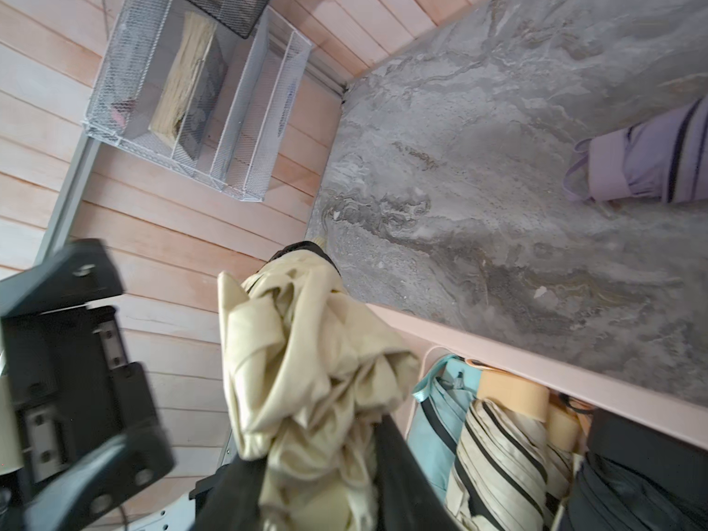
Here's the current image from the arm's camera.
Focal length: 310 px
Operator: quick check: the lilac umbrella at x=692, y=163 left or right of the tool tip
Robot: Right.
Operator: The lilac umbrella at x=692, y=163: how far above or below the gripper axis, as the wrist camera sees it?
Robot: Up 4.3 centimeters.
